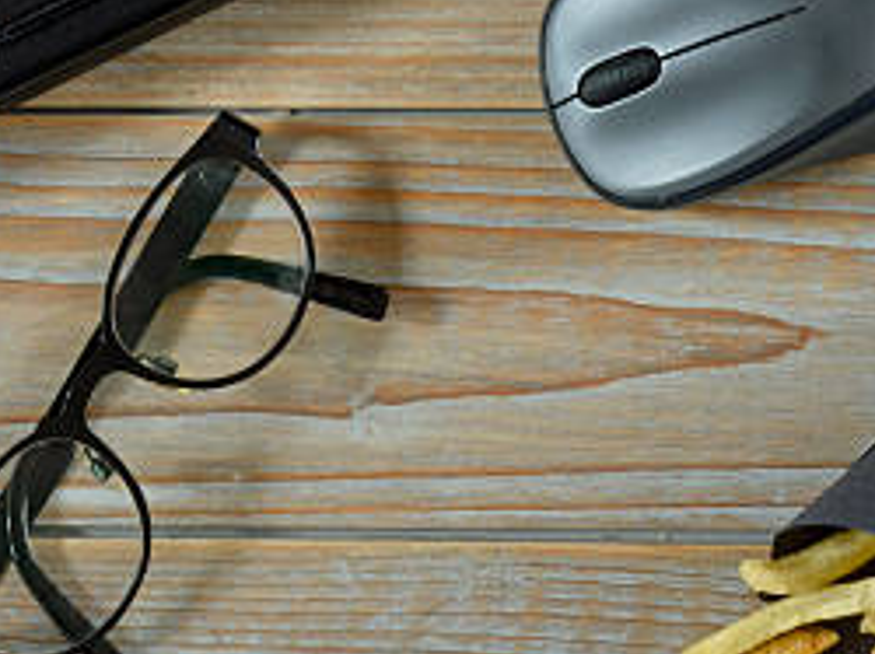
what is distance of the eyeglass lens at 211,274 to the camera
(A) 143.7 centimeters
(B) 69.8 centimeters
B
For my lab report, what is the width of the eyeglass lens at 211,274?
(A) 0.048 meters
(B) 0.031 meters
A
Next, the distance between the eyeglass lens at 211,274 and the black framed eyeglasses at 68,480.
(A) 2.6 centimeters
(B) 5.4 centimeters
B
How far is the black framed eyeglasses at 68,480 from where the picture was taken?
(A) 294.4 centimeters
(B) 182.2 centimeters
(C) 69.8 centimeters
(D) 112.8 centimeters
C
